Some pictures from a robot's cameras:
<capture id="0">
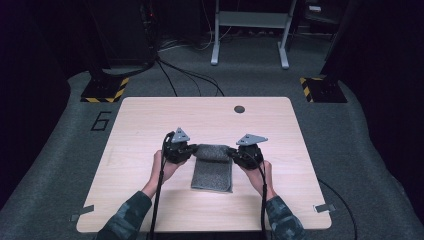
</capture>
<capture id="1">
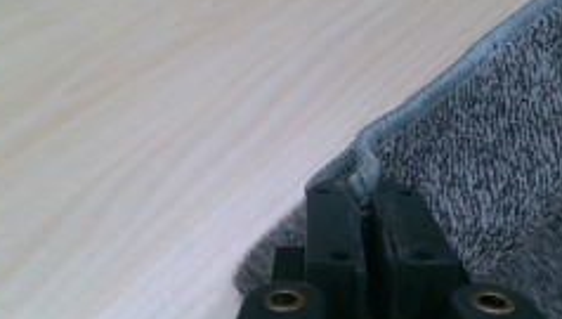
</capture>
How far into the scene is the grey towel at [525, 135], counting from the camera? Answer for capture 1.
10.6 centimetres.
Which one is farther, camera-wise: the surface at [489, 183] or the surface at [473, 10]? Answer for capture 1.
The surface at [473, 10].
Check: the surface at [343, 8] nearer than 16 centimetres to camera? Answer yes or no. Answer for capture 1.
No.
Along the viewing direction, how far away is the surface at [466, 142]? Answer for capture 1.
10.4 centimetres.
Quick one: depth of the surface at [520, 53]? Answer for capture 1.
11.9 centimetres.
